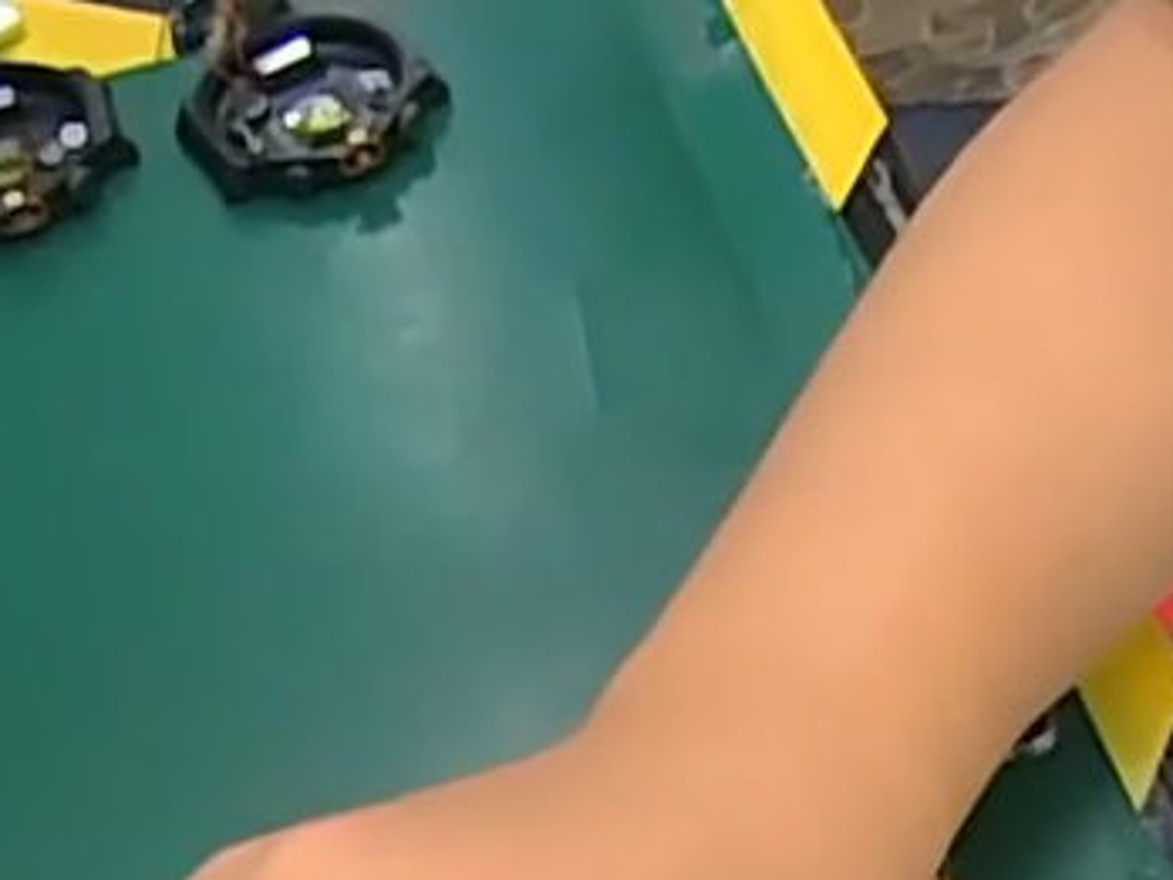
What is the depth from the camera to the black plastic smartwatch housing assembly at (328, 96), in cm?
42.6
